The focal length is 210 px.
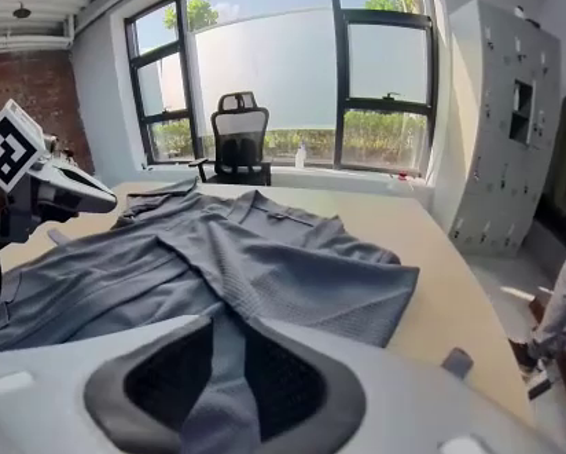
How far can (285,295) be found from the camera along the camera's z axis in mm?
240

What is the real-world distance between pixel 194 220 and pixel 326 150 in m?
2.054

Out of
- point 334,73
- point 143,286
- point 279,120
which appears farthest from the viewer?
point 279,120

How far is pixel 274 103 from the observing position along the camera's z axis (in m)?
1.999

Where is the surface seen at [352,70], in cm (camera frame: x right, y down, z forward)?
(73.1, -144.6, 170.5)

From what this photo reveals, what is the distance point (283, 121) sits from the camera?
2.087 m

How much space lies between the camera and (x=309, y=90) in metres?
1.869

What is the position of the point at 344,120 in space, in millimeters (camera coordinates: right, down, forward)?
(642, -1036, 1949)

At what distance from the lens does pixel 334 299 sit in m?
0.240

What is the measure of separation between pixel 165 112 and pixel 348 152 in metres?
2.288

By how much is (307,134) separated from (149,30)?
2453 mm

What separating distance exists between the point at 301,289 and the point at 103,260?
1.009 feet

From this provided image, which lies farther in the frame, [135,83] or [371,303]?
[135,83]

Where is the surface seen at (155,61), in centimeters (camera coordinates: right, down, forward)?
(-147.3, -210.8, 181.2)

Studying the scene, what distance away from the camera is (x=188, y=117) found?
2132 millimetres

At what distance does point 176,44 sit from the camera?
1.693 m

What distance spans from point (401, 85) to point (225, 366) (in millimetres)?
2432

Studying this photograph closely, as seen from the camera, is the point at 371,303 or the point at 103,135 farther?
the point at 103,135

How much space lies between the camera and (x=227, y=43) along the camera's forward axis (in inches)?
67.18

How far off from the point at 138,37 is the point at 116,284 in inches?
133.16

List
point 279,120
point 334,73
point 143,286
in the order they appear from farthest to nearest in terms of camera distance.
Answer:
point 279,120 > point 334,73 > point 143,286

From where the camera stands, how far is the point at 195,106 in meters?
2.087

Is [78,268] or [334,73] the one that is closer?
[78,268]
